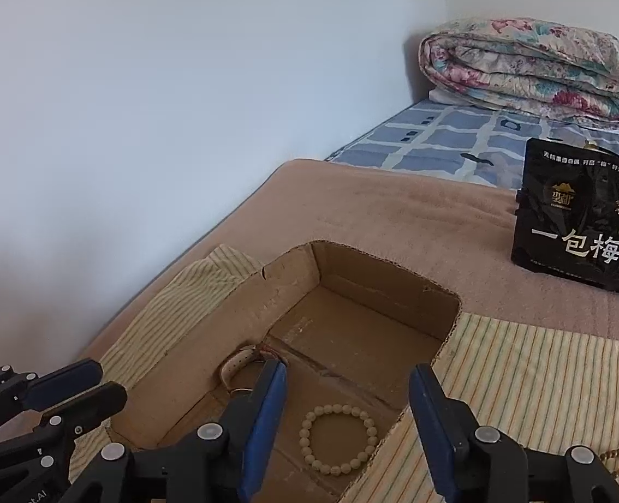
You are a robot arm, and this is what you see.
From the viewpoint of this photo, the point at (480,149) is 616 mm away.
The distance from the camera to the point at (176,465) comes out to 63 mm.
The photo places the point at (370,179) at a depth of 546 mm.
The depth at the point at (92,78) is 317 mm.
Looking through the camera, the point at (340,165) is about 602 mm away.
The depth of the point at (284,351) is 297 mm.
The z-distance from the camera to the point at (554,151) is 255 mm.
